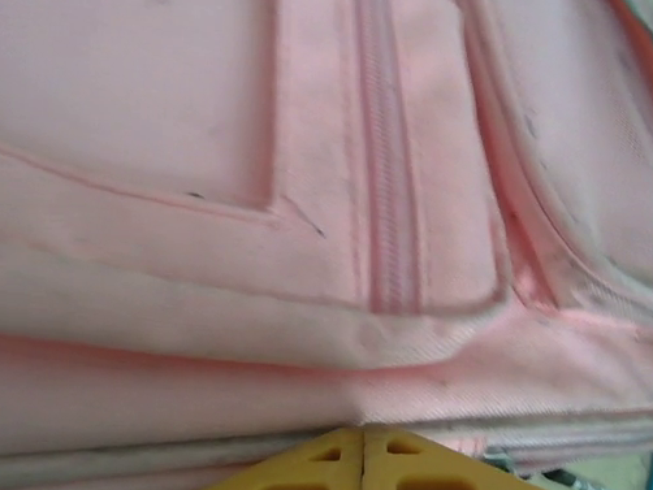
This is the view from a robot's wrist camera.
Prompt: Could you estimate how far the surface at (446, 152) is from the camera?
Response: 13 cm

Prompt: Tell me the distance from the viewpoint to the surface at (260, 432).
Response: 8 cm

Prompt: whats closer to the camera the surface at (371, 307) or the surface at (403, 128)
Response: The surface at (371, 307)

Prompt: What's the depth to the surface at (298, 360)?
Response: 9 cm

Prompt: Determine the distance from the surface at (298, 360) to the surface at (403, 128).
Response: 7 cm

